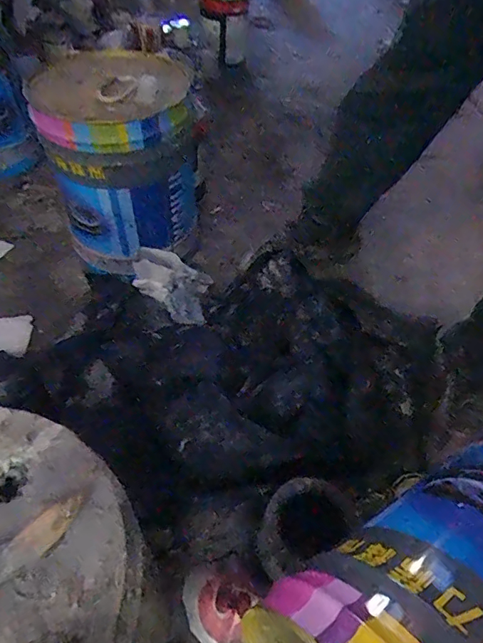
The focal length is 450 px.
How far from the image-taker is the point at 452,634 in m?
0.269

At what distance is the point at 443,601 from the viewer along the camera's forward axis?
28.5 cm

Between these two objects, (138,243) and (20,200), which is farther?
(20,200)

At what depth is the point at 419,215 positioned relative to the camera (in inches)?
36.06

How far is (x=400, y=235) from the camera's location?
3.007 ft

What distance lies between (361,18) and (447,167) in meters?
0.625

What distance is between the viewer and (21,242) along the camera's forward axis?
102.2 cm

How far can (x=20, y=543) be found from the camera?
0.280 meters

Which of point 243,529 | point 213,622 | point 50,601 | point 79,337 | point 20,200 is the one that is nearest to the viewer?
point 50,601

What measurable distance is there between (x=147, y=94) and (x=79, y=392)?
487 millimetres

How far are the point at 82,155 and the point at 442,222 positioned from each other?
70.3 cm

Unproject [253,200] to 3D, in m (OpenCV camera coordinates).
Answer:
(0.029, -0.282, 1.044)

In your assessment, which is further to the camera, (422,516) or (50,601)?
(422,516)

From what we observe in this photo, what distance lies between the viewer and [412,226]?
0.919 m

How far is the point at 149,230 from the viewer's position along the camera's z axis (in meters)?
0.824

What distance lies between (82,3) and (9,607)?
1606 millimetres

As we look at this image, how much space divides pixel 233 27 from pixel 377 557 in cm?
170.0

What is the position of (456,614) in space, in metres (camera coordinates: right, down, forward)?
(0.133, 0.183, 0.278)

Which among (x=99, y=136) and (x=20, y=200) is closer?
(x=99, y=136)

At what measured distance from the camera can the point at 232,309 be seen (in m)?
0.808

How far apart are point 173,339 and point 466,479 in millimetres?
506

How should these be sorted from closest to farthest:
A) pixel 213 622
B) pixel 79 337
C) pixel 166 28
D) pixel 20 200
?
pixel 213 622
pixel 79 337
pixel 20 200
pixel 166 28

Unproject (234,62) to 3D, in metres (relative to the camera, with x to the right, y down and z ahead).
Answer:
(-0.027, -0.934, 1.614)
